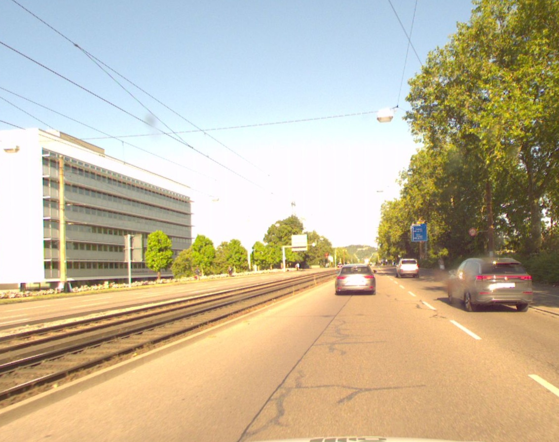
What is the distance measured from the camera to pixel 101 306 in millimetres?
24212

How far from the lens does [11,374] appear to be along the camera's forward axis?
894cm

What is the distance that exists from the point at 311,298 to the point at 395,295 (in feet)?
13.5

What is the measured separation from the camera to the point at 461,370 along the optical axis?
6.30m

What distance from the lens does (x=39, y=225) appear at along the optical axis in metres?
83.5

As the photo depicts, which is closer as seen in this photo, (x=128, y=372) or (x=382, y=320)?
(x=128, y=372)

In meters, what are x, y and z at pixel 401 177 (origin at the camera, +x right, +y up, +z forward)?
(14.53, 4.88, 54.44)

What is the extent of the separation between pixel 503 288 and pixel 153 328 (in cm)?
1003

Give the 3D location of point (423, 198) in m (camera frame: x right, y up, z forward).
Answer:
(17.08, 2.54, 54.24)

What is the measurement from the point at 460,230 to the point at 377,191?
902cm

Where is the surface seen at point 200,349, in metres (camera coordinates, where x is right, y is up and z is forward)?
(-1.33, -2.26, 8.59)

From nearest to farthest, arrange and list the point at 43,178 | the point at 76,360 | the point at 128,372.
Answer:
1. the point at 128,372
2. the point at 76,360
3. the point at 43,178

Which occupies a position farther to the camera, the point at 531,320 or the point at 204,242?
the point at 204,242

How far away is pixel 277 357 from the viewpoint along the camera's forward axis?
7547 millimetres

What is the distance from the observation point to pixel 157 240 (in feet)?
217

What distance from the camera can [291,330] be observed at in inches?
416

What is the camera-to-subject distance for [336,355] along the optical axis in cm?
760

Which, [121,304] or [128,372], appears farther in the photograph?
[121,304]

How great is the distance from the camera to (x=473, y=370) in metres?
6.16

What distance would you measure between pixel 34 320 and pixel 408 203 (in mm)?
42337

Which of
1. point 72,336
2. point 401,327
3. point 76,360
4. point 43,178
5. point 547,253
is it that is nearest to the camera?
point 76,360

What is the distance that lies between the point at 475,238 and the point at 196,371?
4078 centimetres

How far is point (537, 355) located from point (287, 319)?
676 centimetres
